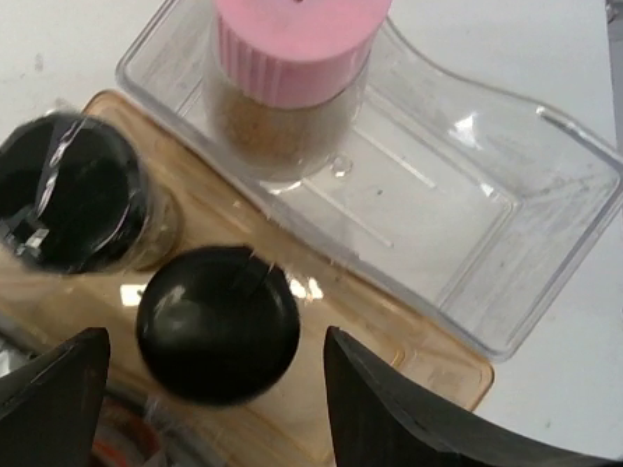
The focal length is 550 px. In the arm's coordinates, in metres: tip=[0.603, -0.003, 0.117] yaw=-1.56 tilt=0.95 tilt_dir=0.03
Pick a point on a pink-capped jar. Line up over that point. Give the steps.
Pink-capped jar: pixel (301, 2)
Where the gripper would land: (214, 340)
Offset right in the picture ~ 0.021 m
Offset up in the picture ~ 0.084 m
Picture right, in the arm's axes = (cos(yaw), sin(yaw)) = (cos(-1.56), sin(-1.56)) = (0.011, -1.000)
Picture up, in the arm's axes = (-sin(yaw), cos(yaw)) = (1.000, 0.011)
Move = offset right * picture right + offset up * picture up = 0.021 * (0.011, -1.000) + 0.084 * (1.000, 0.011) = (0.084, -0.020) m
Goal = tip + move = (0.603, -0.003) + (0.084, -0.020) = (0.687, -0.023) m
Length of the move = sqrt(0.084**2 + (-0.020)**2) = 0.086 m
Lined up to begin with (within 0.02 m)? 0.086 >= 0.02, so no
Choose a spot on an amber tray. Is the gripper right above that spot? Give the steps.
Amber tray: pixel (273, 446)
Where the gripper would land: (214, 340)
Offset right in the picture ~ 0.020 m
Offset up in the picture ~ -0.050 m
Picture right, in the arm's axes = (cos(yaw), sin(yaw)) = (cos(-1.56), sin(-1.56)) = (0.011, -1.000)
Picture up, in the arm's axes = (-sin(yaw), cos(yaw)) = (1.000, 0.011)
Move = offset right * picture right + offset up * picture up = 0.020 * (0.011, -1.000) + (-0.050) * (1.000, 0.011) = (-0.050, -0.021) m
Goal = tip + move = (0.603, -0.003) + (-0.050, -0.021) = (0.553, -0.024) m
Length of the move = sqrt((-0.050)**2 + (-0.021)**2) = 0.054 m
Lined up (within 0.02 m)? 0.054 >= 0.02, so no
